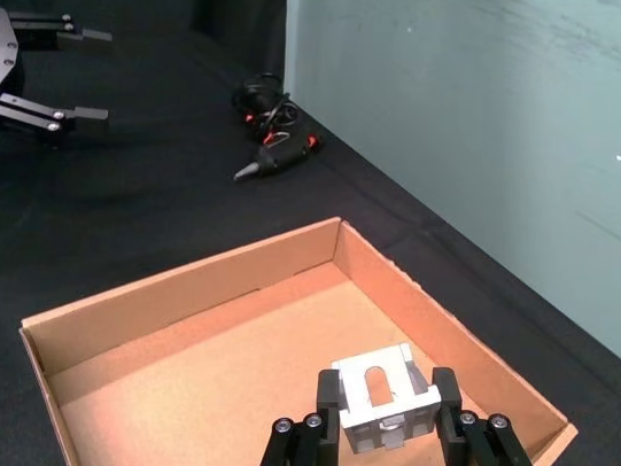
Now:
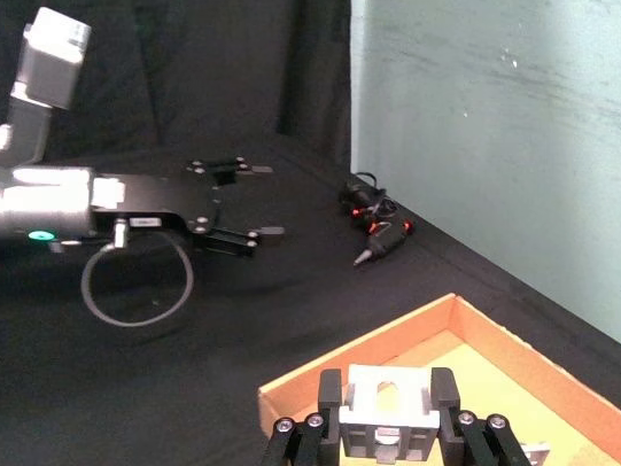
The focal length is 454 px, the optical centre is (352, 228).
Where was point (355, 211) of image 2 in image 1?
[248, 117]
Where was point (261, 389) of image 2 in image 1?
[23, 322]
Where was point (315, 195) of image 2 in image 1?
[211, 99]
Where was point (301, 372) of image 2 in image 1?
[93, 302]
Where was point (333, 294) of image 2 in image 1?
[198, 211]
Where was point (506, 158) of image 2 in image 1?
[448, 83]
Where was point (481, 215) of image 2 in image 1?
[417, 147]
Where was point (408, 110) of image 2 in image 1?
[349, 22]
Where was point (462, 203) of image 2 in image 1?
[398, 133]
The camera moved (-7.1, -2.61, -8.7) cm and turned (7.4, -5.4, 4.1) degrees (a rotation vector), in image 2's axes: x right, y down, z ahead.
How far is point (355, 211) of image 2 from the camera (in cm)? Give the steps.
Same point in image 1: (248, 117)
Lens distortion: small
Without the rotation = (248, 117) rotated by (-7.4, 5.4, -4.1) degrees = (289, 185)
Disparity in x = 289 − 355 = -66 px
Pixels from centre = 289 − 352 = -63 px
Depth = (focal length × move right − pixels from centre × move ahead) ÷ disparity = (454 × (-7.1) − (-63) × (-8.7)) ÷ (-66) = (-3223.4 − 548.1) ÷ (-66) = -3771.5 ÷ (-66) = 57.1 cm
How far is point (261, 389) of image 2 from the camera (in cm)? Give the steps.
Same point in image 1: (23, 322)
Lens distortion: small
Without the rotation = (23, 322) rotated by (-7.4, 5.4, -4.1) degrees = (83, 399)
Disparity in x = 83 − 261 = -178 px
Pixels from centre = 83 − 352 = -269 px
Depth = (focal length × move right − pixels from centre × move ahead) ÷ disparity = (454 × (-7.1) − (-269) × (-8.7)) ÷ (-178) = (-3223.4 − 2340.3) ÷ (-178) = -5563.7 ÷ (-178) = 31.3 cm
